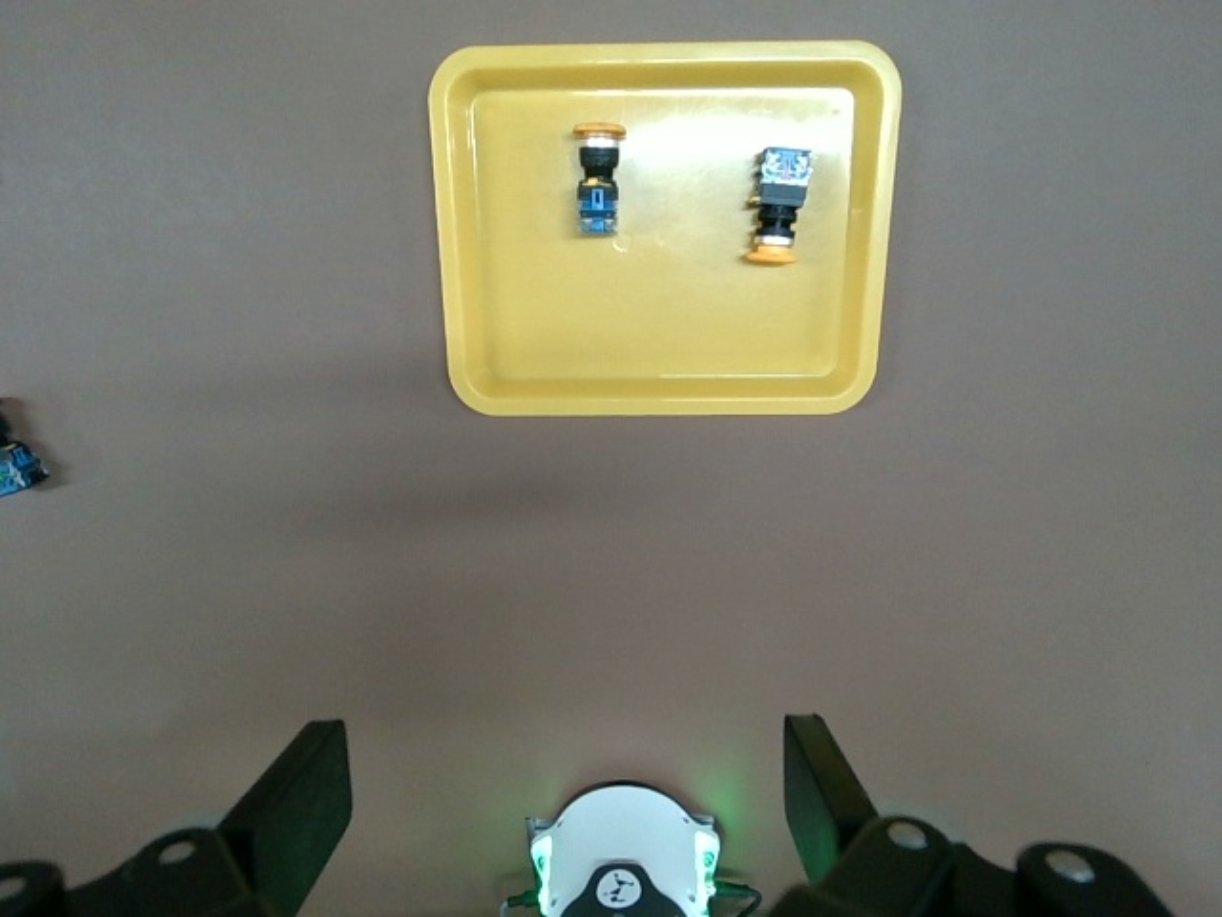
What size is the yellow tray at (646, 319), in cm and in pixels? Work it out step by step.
True size ~ 33.1 cm
Opposite edges: (440, 228), (888, 228)
Size in pixels = 888 - 440 = 448 px
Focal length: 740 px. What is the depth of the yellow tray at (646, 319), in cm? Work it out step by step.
Distance = focal length * true size / size in pixels = 740 * 33.1 / 448 = 54.7 cm
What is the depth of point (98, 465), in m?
0.639
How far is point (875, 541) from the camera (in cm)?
63.6
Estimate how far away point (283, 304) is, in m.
0.592
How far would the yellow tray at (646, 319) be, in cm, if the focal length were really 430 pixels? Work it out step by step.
Distance = focal length * true size / size in pixels = 430 * 33.1 / 448 = 31.8 cm
